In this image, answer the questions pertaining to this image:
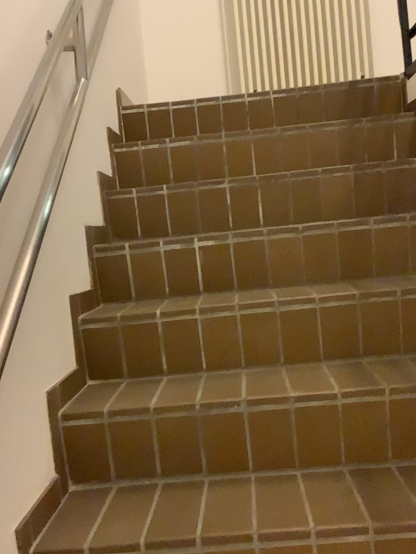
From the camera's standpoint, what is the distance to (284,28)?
3894mm

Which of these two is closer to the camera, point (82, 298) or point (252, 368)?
point (252, 368)

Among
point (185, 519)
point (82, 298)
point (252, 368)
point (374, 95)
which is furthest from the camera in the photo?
point (374, 95)

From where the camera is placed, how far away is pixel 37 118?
1.63m

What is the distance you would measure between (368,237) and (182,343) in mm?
661

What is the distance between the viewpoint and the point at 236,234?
215 cm

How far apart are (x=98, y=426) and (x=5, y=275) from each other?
0.49m

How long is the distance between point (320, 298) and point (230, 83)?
2.50 meters

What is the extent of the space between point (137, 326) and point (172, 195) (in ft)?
2.24

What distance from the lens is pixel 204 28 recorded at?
4.04 meters

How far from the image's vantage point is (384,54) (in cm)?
388

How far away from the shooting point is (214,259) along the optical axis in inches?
82.3

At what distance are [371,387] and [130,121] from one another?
5.86 ft

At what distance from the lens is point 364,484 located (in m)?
1.41

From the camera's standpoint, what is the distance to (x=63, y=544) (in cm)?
130

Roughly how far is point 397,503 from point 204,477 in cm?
43

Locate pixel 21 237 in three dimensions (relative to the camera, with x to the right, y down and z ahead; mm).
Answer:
(-373, -80, 1371)

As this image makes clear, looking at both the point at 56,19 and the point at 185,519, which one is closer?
the point at 185,519

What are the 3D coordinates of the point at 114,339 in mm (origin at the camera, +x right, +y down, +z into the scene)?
(-248, 168, 1822)

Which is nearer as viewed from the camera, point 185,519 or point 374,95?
point 185,519

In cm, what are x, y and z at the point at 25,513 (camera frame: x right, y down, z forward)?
(-34, 44, 129)

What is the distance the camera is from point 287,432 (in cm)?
153

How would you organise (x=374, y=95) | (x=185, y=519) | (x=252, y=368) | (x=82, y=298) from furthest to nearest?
(x=374, y=95)
(x=82, y=298)
(x=252, y=368)
(x=185, y=519)
